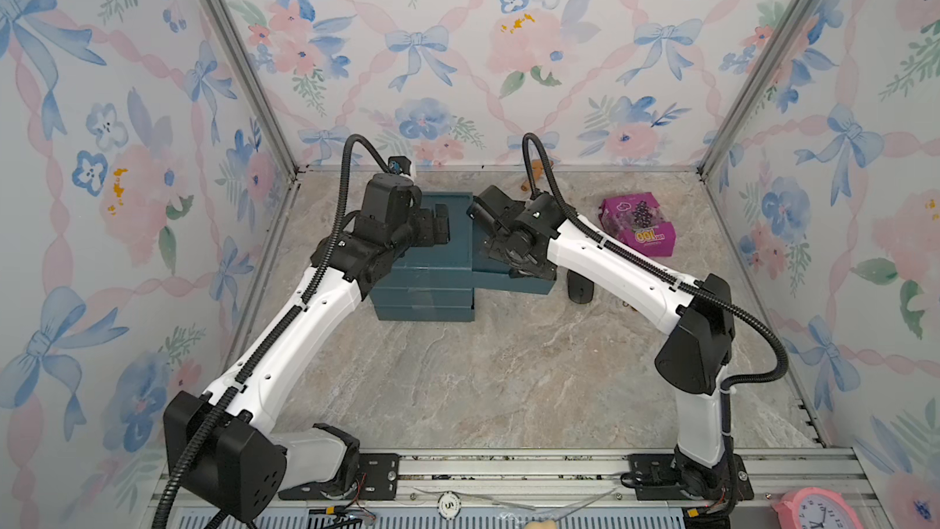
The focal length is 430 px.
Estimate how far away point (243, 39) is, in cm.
96.7
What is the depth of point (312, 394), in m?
0.849
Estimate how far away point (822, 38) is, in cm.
87.0
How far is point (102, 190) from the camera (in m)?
0.617
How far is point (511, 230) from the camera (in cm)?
61.5
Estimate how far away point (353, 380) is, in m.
0.866
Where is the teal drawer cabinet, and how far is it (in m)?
(430, 284), 0.819 m
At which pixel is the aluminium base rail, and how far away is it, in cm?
(591, 483), 76.6 cm
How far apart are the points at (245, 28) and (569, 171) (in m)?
0.870
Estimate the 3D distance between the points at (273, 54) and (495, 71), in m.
0.518
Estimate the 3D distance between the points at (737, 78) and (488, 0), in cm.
63.6
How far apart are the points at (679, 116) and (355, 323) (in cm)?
95.9
